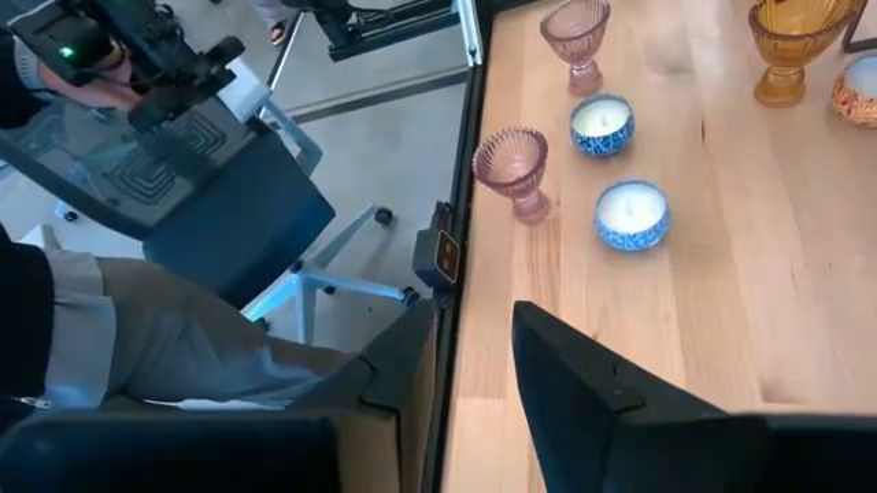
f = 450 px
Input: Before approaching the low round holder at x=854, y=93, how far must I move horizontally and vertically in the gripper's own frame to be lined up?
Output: It's 33.2 cm to the right and 4.4 cm up.
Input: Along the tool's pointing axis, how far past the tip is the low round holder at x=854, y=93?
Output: That'd be 28.9 cm.
